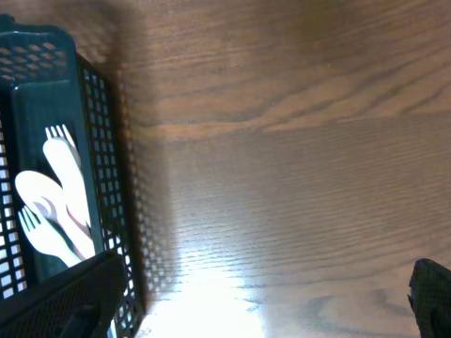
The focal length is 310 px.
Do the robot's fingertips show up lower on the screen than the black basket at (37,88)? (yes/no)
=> Yes.
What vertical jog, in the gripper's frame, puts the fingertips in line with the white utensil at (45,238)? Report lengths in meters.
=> Go 0.108 meters down.
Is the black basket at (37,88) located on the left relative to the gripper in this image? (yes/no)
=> yes
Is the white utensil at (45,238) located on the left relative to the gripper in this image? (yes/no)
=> yes
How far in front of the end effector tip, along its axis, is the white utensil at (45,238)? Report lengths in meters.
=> About 0.157 meters.
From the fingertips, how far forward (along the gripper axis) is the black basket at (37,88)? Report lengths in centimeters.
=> 23.8 centimeters from the fingertips.
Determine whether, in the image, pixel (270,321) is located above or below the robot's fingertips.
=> Pixel (270,321) appears below the robot's fingertips in the image.
